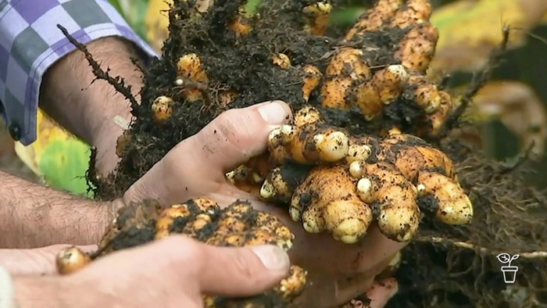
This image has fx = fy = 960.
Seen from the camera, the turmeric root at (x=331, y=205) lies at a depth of 0.427 m.
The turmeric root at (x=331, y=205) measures 0.031 m across.
